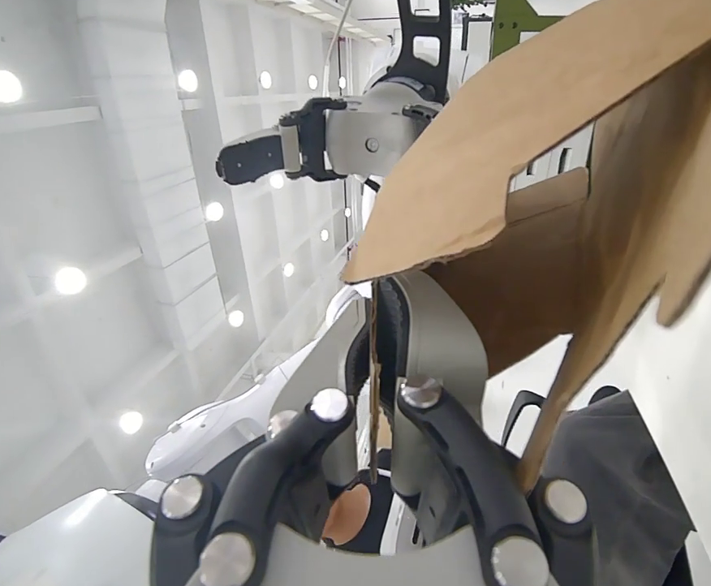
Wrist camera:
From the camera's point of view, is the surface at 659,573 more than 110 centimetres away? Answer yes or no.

No.

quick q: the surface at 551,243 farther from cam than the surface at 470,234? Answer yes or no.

Yes.

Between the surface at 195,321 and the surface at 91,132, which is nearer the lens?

The surface at 91,132.

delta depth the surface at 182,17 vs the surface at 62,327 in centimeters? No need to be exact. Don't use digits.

Sixty-three centimetres.

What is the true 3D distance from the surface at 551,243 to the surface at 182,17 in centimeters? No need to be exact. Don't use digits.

Five hundred ninety-four centimetres.

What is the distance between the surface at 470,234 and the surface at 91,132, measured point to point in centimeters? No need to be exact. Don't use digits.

Five hundred six centimetres.

